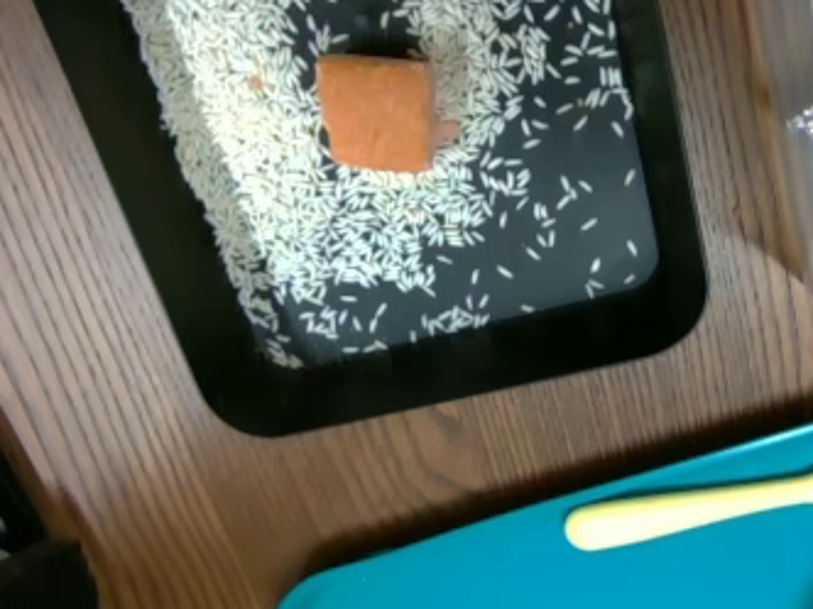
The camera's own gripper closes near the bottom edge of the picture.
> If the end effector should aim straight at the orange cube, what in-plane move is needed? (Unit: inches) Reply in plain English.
The end effector points straight at the orange cube after shifting 1.3 inches left and 0.8 inches up.
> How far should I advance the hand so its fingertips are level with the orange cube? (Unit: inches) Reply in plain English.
Along the tool axis, the orange cube sits beyond the tool tip by 7.8 inches.
